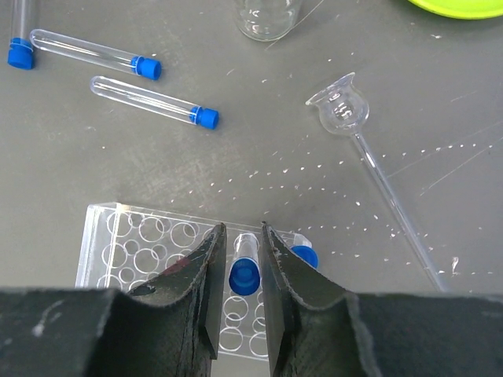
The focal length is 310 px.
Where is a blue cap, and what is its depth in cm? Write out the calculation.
Position in the image: (244, 275)
Opposite edges: (244, 258), (244, 295)
Apparent span = 295 − 258 = 37 px
Real span ≈ 1.5 cm
Depth = focal length × real span ÷ apparent span = 310 × 1.5 ÷ 37 = 12.6 cm
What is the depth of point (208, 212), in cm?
21.3
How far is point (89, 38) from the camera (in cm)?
21.1
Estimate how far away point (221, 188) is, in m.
0.213
